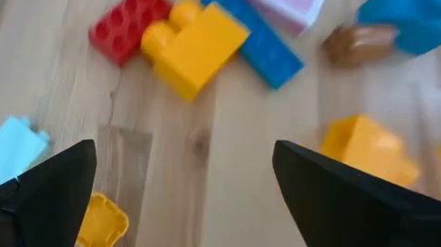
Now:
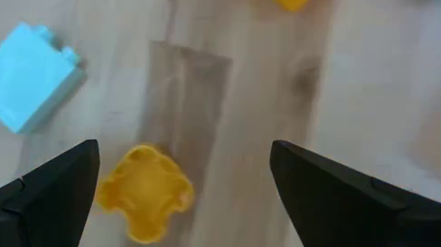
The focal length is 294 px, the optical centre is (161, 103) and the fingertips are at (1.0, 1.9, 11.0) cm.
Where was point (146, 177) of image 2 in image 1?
[98, 216]
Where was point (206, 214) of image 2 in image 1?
[141, 244]
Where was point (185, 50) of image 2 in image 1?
[121, 130]
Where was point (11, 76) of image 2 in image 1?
[3, 152]
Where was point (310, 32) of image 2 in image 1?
[201, 115]
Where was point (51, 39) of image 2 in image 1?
[31, 126]
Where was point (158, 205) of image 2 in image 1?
[106, 237]
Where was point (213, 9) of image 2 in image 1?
[139, 102]
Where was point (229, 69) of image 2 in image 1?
[151, 141]
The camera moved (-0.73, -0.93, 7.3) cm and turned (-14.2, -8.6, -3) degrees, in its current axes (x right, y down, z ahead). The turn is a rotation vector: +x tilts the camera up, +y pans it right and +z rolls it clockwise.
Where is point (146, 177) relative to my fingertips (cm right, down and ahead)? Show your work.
Same point in image 1: (98, 216)
Lens distortion: small
With the camera's turn undone = (98, 216) rotated by (14.2, 8.6, 3) degrees = (142, 135)
Shift in y = 135 - 177 = -42 px
Pixels from centre = 135 - 103 = 32 px
Depth = (focal length * move down - pixels from centre * move ahead) / shift = (294 * (-0.93) - 32 * 7.3) / (-42) = (-273.42 - 233.6) / (-42) = -507.02 / (-42) = 12.1 cm
Right of the camera = (x - centre x) * depth / focal length = (146 - 161) * 12.1 / 294 = -0.6 cm
Down from the camera = (y - centre y) * depth / focal length = (177 - 103) * 12.1 / 294 = 3.0 cm
Offset = (right, down, depth) - fingertips = (-0.6, 3.0, 12.1) - (1.0, 1.9, 11.0) = (-1.6, 1.1, 1.1) cm
Between the fingers? maybe
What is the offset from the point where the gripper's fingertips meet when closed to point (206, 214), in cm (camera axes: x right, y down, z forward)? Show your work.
Same point in image 1: (141, 244)
Lens distortion: small
With the camera's turn undone = (141, 244) rotated by (14.2, 8.6, 3) degrees = (180, 162)
Shift in y = 162 - 214 = -52 px
Pixels from centre = 162 - 103 = 59 px
Depth = (focal length * move down - pixels from centre * move ahead) / shift = (294 * (-0.93) - 59 * 7.3) / (-52) = (-273.42 - 430.7) / (-52) = -704.12 / (-52) = 13.5 cm
Right of the camera = (x - centre x) * depth / focal length = (206 - 161) * 13.5 / 294 = 2.1 cm
Down from the camera = (y - centre y) * depth / focal length = (214 - 103) * 13.5 / 294 = 5.1 cm
Offset = (right, down, depth) - fingertips = (2.1, 5.1, 13.5) - (1.0, 1.9, 11.0) = (1.1, 3.2, 2.5) cm
Between the fingers? no
